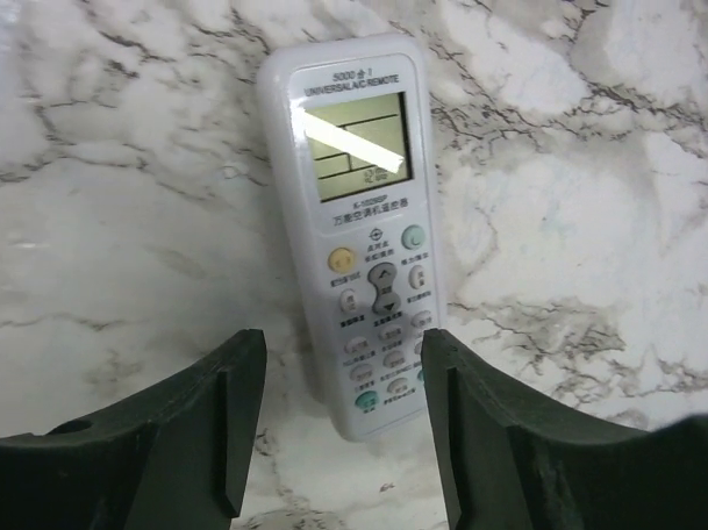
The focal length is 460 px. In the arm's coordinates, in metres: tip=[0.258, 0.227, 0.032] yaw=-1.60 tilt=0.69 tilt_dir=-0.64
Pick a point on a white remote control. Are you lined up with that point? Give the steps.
White remote control: at (344, 104)
Where the gripper would land if it went straight down: (343, 341)
Gap right in the image ≈ 0.000 m
Gap up in the image ≈ 0.072 m
Image right, in the arm's axes = (cos(yaw), sin(yaw)) = (cos(-1.60), sin(-1.60)) = (-0.029, -1.000)
Image up, in the arm's axes = (-sin(yaw), cos(yaw)) = (1.000, -0.029)
Move = gap right * image right + gap up * image up = 0.000 * (-0.029, -1.000) + 0.072 * (1.000, -0.029) = (0.072, -0.002) m
Target = tip + move = (0.258, 0.227) + (0.072, -0.002) = (0.330, 0.225) m
Length of the move = sqrt(0.072^2 + (-0.002)^2) = 0.072 m
Lined up (within 0.02 m)? 0.072 >= 0.02, so no
